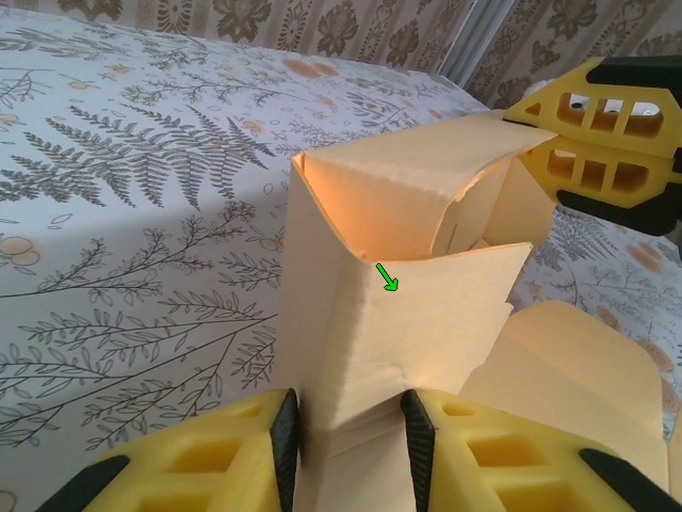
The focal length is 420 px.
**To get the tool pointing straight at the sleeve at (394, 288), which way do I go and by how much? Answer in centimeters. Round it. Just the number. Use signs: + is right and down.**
(+1, -4)

